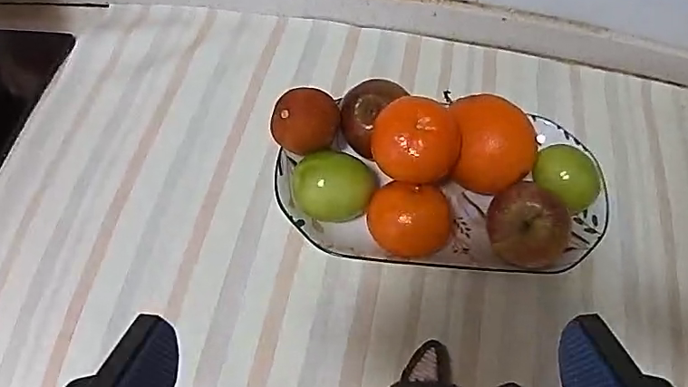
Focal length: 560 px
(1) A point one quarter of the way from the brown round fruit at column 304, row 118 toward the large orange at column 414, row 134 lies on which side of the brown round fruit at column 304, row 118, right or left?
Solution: Right.
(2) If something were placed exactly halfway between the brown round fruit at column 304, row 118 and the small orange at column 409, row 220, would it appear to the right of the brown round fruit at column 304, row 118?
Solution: Yes.
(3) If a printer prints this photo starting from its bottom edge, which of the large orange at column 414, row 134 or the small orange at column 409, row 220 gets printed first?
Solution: The small orange.
